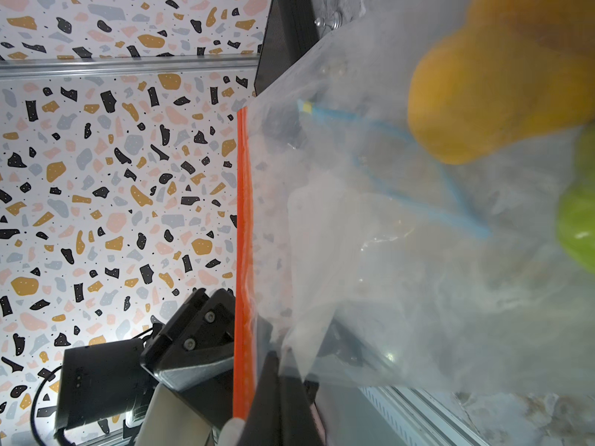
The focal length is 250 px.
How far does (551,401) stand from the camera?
23.1cm

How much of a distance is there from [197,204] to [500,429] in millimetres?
803

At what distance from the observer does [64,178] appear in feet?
2.249

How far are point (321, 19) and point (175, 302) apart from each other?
818 mm

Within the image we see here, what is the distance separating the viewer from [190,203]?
801 mm

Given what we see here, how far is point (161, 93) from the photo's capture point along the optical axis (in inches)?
29.54

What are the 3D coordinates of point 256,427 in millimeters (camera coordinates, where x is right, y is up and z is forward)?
(-10, -47, 61)

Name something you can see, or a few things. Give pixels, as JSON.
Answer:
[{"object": "bag", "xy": [372, 270]}, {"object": "orange strip", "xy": [243, 232]}]

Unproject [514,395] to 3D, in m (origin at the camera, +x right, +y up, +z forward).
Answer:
(0.208, -0.155, 0.257)

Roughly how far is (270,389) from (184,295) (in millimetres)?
847

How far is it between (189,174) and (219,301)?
27.94 inches

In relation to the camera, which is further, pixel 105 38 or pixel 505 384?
pixel 105 38

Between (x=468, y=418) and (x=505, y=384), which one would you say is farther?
(x=468, y=418)

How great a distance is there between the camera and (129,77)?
2.355ft

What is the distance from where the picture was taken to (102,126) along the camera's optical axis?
70.6cm

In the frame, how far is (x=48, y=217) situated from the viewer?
0.681 metres

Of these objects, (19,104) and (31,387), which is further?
(31,387)

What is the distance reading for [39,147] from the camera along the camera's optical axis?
0.659 metres
